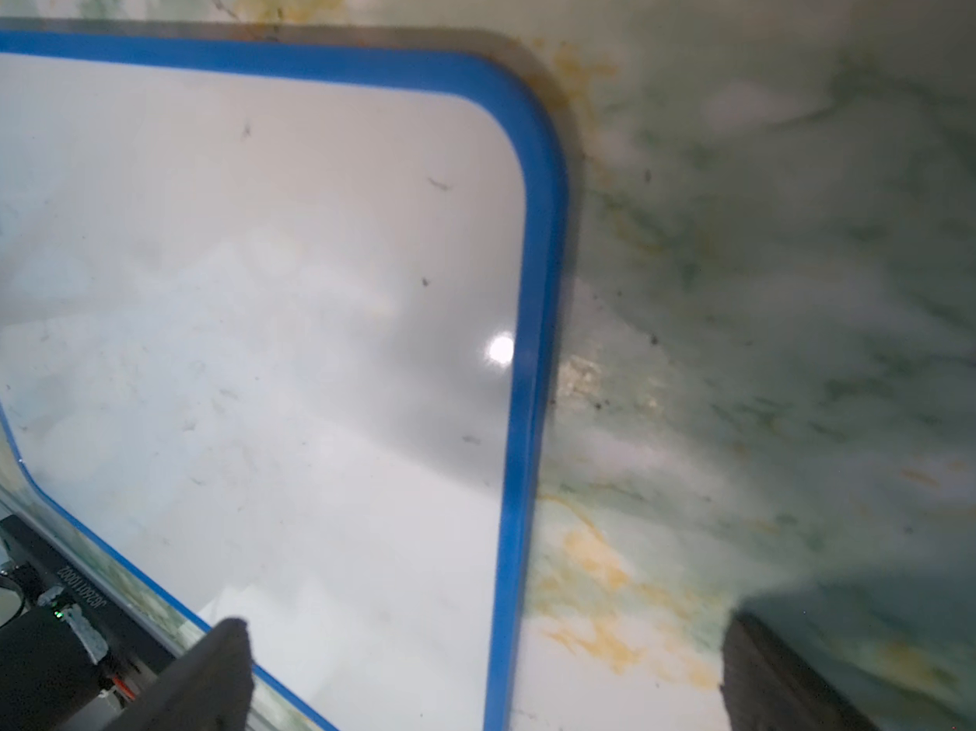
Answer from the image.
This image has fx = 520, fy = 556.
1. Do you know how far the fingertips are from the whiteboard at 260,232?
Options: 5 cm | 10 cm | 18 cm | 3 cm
10 cm
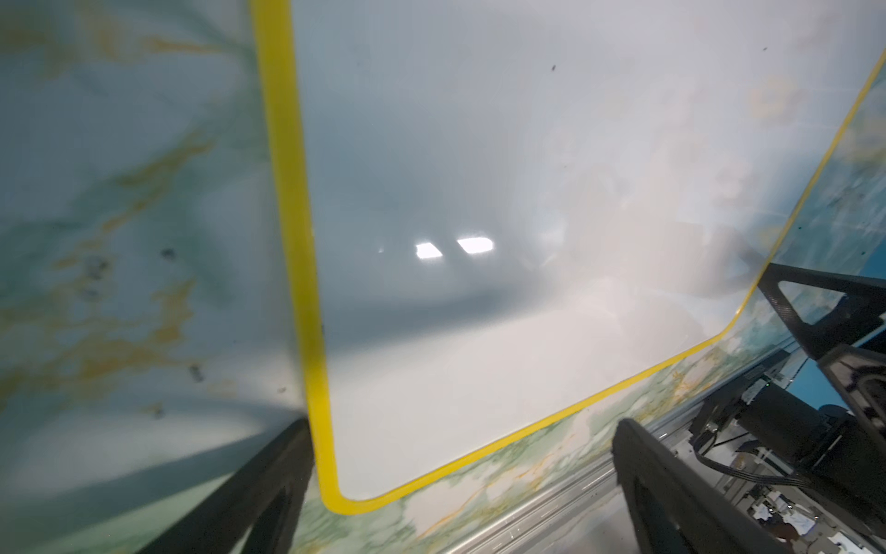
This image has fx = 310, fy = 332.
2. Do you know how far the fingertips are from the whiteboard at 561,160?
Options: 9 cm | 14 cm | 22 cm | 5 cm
9 cm
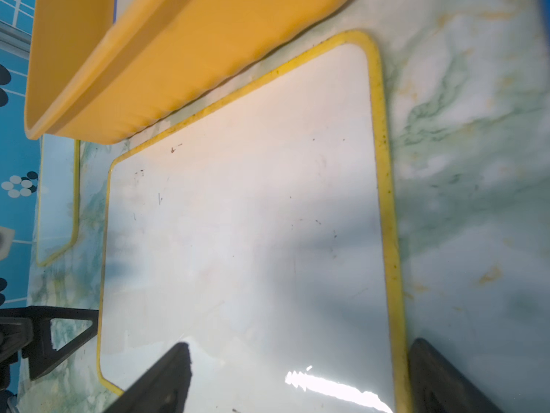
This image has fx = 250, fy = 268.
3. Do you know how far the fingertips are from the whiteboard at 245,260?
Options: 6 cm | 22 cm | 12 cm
6 cm
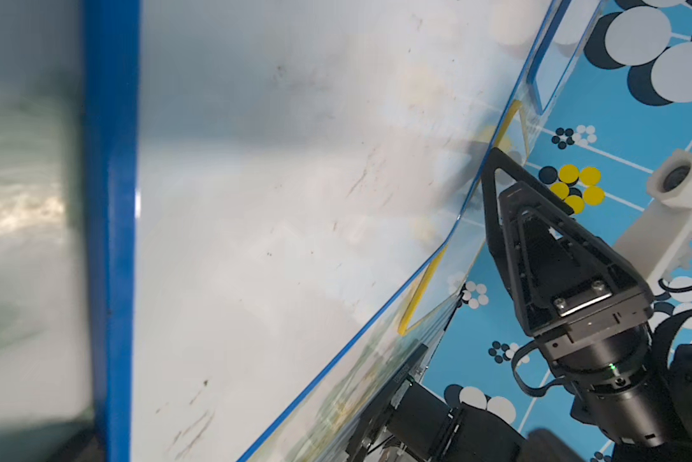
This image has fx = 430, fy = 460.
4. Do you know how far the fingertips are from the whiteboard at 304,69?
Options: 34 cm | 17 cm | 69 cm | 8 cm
8 cm
